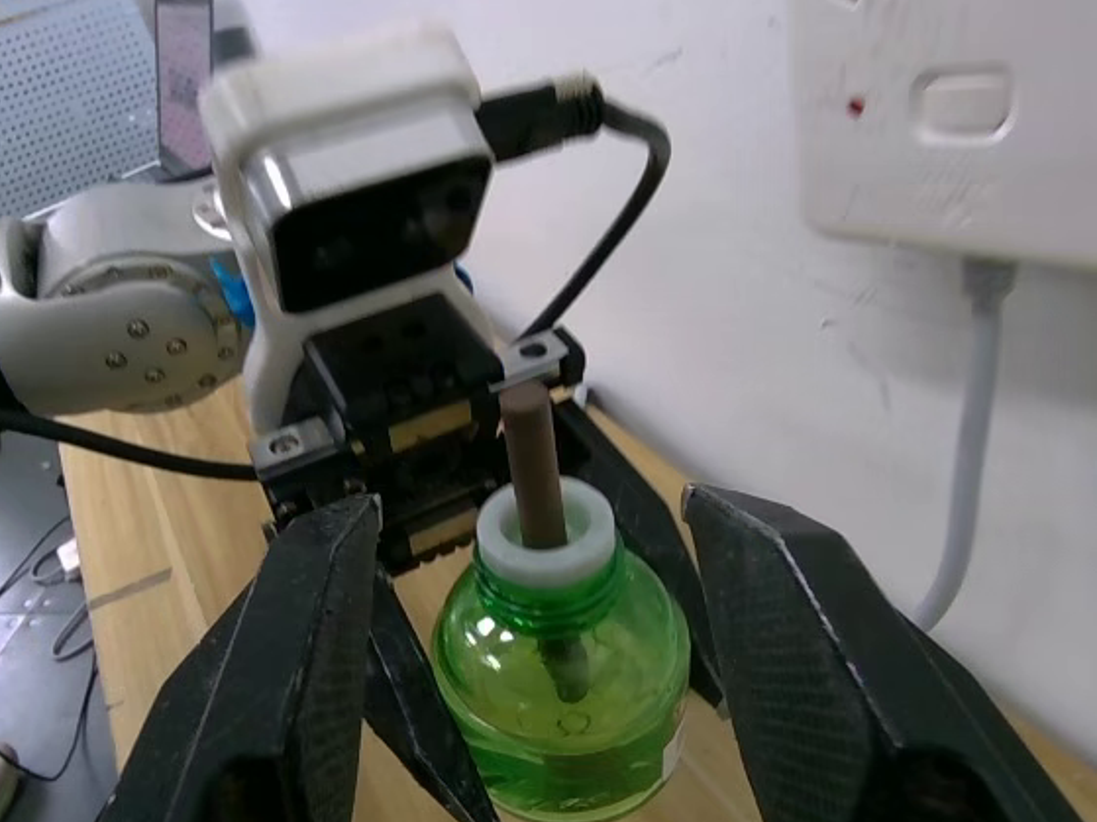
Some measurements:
The translucent green bottle less wide than 5.9 cm? True or false? -> True
Please, the length of the translucent green bottle? Give it in cm. -> 5.3
What distance is the translucent green bottle from the camera at? Give it in cm. -> 10.9
